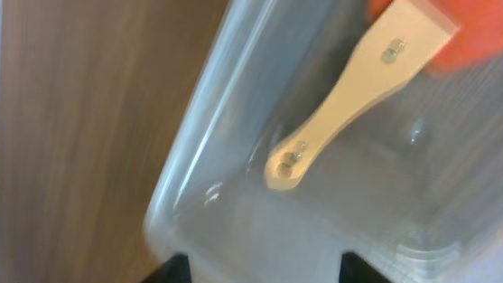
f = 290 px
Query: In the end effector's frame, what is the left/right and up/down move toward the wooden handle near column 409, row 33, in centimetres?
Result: Right by 7.4 cm, then up by 6.7 cm.
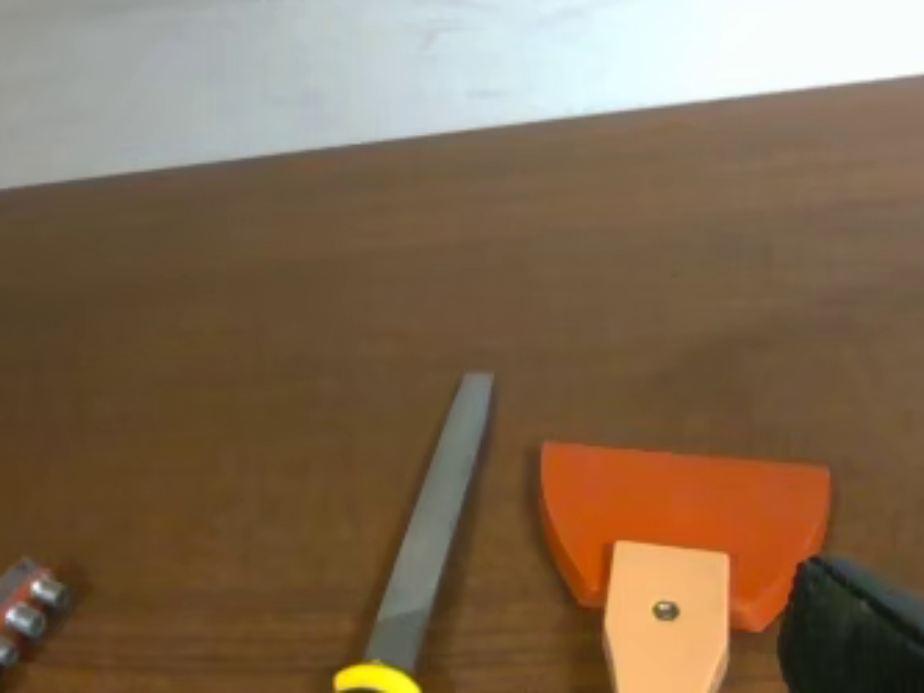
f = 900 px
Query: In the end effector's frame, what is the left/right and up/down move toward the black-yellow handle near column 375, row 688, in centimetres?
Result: Right by 0.4 cm, then down by 14.3 cm.
